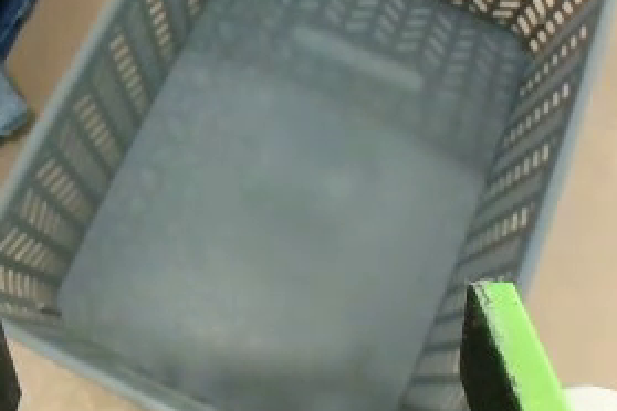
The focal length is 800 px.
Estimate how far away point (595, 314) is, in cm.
44.3
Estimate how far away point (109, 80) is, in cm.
38.8
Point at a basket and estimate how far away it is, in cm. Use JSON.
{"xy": [306, 129], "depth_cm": 47.1}
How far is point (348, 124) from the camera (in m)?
0.473
